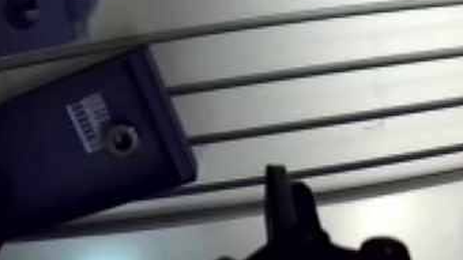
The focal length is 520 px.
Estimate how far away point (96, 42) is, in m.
0.452
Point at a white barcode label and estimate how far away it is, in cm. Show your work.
Pixel: (87, 110)
Endpoints: (82, 99), (103, 145)
Span in the image = sqrt((103 - 82)^2 + (145 - 99)^2) = 51 px
Actual span: about 4.7 cm
Distance = focal length * actual span / span in the image = 520 * 4.7 / 51 = 47.9 cm
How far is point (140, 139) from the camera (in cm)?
46.8
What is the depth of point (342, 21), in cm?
44.6
